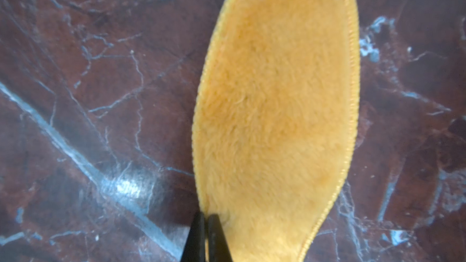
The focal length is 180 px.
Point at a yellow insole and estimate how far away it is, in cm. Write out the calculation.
Position in the image: (277, 108)
Endpoints: (194, 118), (356, 125)
Span in the image = sqrt((356 - 194)**2 + (125 - 118)**2) = 162 px
Real span ~ 8.4 cm
Depth = focal length * real span / span in the image = 180 * 8.4 / 162 = 9.3 cm
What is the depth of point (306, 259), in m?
0.106
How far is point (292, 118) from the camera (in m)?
0.090
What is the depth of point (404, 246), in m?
0.109
